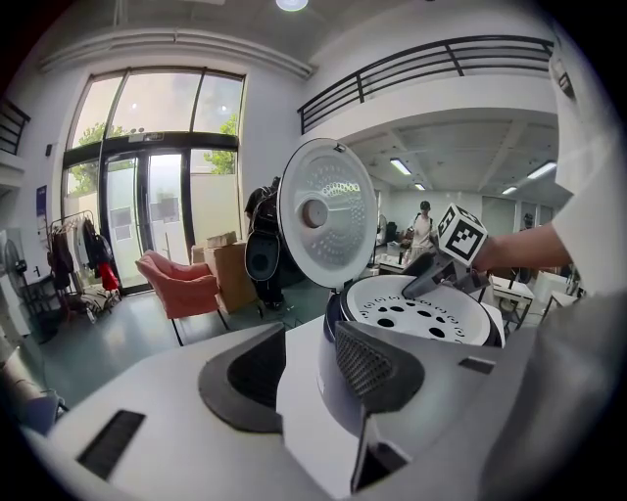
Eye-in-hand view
please estimate depth for point (228, 247)
In cm, please. -> 150 cm
Which one is deeper in the image, point (210, 318) or point (295, 293)? -> point (295, 293)
What depth would a depth sensor at the camera report for point (250, 167), in cm? -> 244 cm
how far away is point (273, 174) from the camera in this shot
In cm, please. -> 273 cm
How much distance separates the camera from point (310, 127), in cm? -> 263 cm
How far back from the lens is point (396, 161), in cm? -> 247 cm
